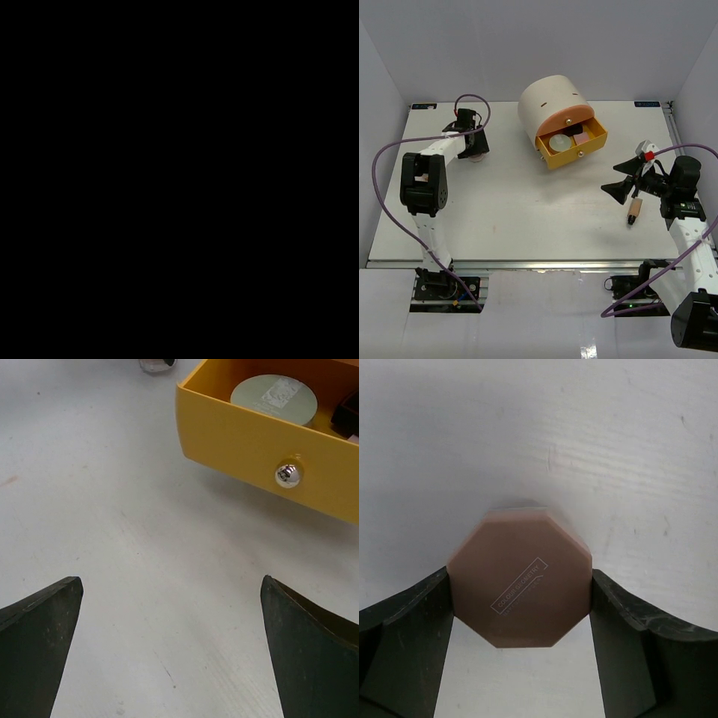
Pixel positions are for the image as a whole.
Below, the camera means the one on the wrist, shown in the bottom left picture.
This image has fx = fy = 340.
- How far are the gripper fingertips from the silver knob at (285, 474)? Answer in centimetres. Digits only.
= 16.2
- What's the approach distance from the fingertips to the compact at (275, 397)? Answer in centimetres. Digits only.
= 21.0
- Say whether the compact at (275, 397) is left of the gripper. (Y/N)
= N
